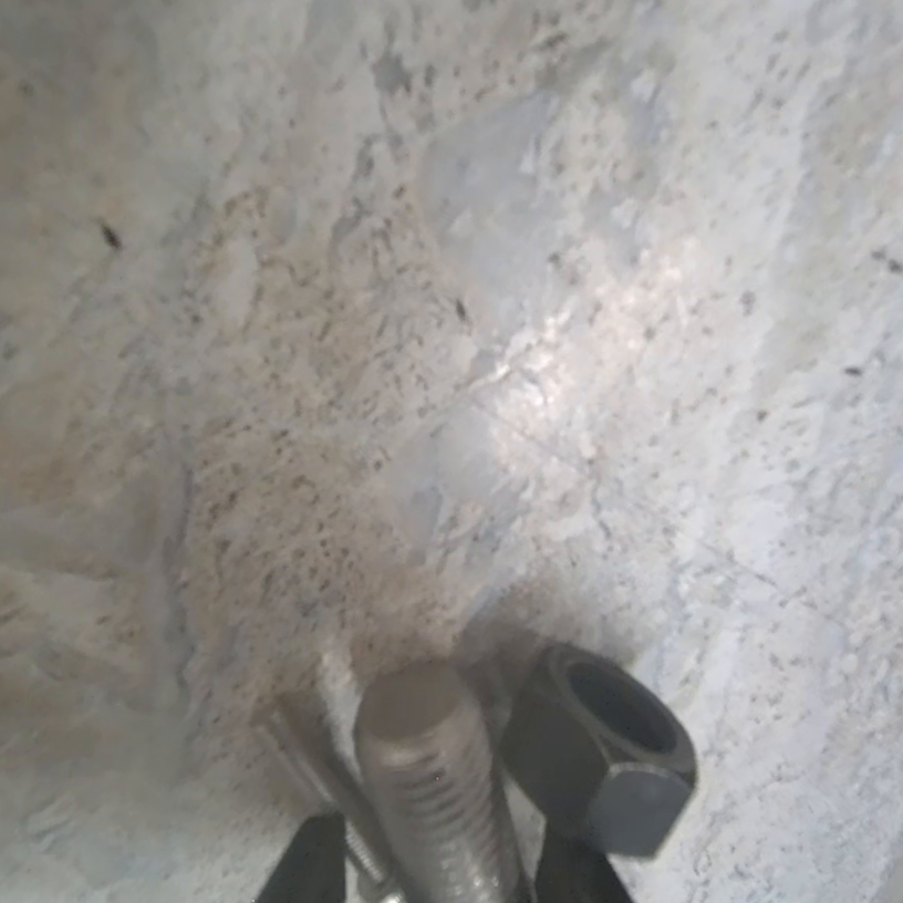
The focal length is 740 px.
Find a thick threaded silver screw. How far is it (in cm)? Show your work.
Pixel: (425, 753)
Edges: (390, 851), (509, 818)
Span in the image = sqrt((509 - 390)**2 + (851 - 818)**2) = 123 px
Real span ~ 1.4 cm
Distance = focal length * real span / span in the image = 740 * 1.4 / 123 = 8.4 cm
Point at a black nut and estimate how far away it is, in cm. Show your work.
Pixel: (594, 744)
Edges: (553, 828), (641, 685)
Span in the image = sqrt((641 - 553)**2 + (828 - 685)**2) = 168 px
Real span ~ 1.9 cm
Distance = focal length * real span / span in the image = 740 * 1.9 / 168 = 8.4 cm
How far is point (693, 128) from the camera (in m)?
0.07
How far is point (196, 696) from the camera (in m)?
0.09
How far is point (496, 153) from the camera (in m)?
0.07
